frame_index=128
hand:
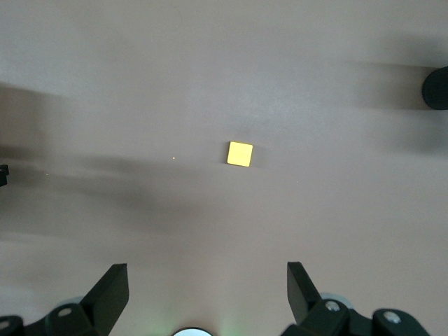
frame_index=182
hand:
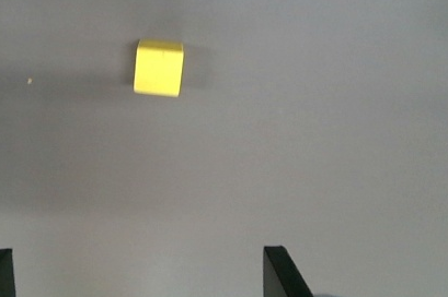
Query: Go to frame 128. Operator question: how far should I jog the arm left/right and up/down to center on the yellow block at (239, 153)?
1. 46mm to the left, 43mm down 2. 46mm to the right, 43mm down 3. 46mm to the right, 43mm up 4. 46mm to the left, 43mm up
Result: 3. 46mm to the right, 43mm up
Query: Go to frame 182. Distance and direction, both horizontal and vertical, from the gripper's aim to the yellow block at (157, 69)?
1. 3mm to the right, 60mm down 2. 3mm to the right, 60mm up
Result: 2. 3mm to the right, 60mm up
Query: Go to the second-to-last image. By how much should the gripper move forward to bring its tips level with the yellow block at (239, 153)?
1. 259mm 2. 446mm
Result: 2. 446mm
